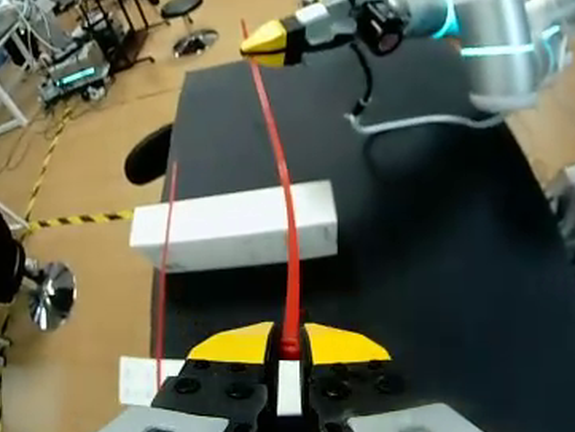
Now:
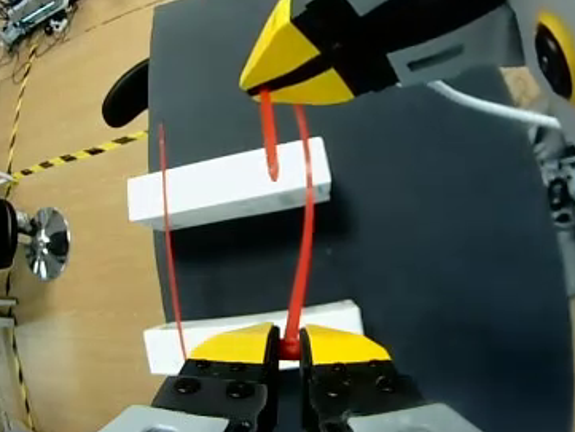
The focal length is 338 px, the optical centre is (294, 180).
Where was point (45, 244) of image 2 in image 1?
[49, 295]
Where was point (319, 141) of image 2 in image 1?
[327, 184]
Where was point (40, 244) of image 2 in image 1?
[44, 294]
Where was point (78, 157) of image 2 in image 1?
[97, 219]
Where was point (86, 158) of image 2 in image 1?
[104, 222]
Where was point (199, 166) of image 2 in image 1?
[207, 201]
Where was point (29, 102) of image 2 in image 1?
[57, 159]
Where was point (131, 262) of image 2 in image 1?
[133, 329]
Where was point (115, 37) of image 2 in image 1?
[147, 112]
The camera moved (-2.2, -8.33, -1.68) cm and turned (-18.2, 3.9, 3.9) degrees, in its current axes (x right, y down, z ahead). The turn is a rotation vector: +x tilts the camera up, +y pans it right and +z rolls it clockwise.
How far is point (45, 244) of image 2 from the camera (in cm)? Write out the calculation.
Match in image 1: (49, 295)
Lens distortion: too large to triangulate
Depth by eye ~ 136.3 cm
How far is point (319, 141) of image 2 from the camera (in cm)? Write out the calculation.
Match in image 1: (327, 184)
Lens distortion: small
With the camera's turn undone = (327, 184) rotated by (18.2, -3.9, -3.9) degrees = (301, 72)
Disparity in y = 72 - 141 = -69 px
Pixels from centre = 72 - 180 = -108 px
Depth = (focal length * move down - pixels from centre * move ahead) / disparity = (338 * (-8.33) - (-108) * (-1.68)) / (-69) = (-2815.54 - 181.44) / (-69) = -2996.98 / (-69) = 43.4 cm
